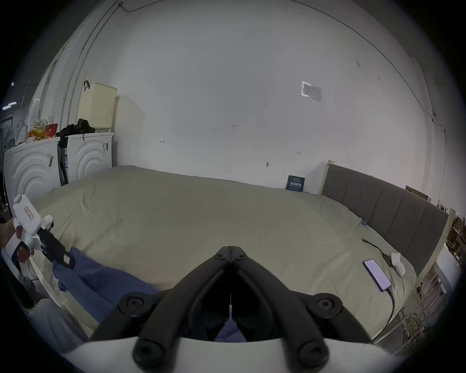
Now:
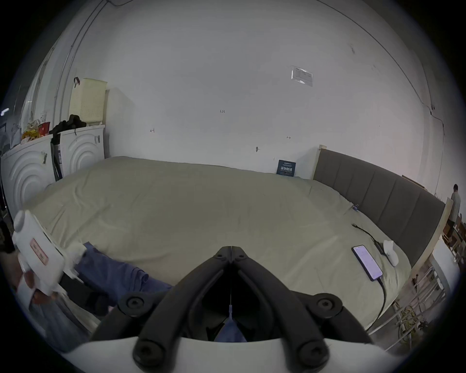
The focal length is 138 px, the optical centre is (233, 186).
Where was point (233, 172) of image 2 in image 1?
[245, 188]
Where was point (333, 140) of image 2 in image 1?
[340, 155]
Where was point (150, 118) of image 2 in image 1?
[161, 128]
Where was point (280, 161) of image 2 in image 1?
[290, 176]
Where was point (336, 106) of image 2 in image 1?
[343, 121]
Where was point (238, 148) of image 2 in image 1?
[248, 163]
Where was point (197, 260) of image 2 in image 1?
hidden
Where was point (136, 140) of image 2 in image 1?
[145, 150]
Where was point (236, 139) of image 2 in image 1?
[246, 154]
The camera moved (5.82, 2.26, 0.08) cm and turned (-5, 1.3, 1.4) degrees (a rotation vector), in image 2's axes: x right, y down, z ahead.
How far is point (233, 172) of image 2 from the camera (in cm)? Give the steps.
Same point in image 1: (245, 188)
Lens distortion: small
Without the rotation = (245, 188) rotated by (5, -1.3, -1.4) degrees = (242, 176)
Disparity in x = 242 - 233 = 9 px, too small to triangulate
Depth by eye ≈ 100.3 cm
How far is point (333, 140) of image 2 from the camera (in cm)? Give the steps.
Same point in image 1: (340, 155)
Lens distortion: too large to triangulate
Depth by eye ≈ 110.8 cm
